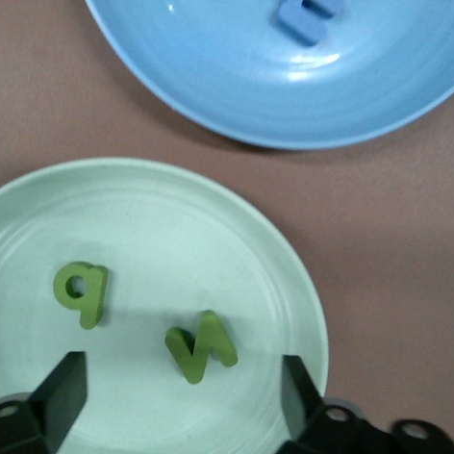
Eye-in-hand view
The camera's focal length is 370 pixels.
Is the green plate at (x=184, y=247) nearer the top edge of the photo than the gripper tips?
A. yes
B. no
A
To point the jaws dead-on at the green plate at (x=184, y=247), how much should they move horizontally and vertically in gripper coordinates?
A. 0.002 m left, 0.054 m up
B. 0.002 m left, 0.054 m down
A
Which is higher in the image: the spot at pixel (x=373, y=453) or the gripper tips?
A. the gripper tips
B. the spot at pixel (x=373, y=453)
A
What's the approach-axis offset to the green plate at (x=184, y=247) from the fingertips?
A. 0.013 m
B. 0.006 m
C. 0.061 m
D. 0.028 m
D
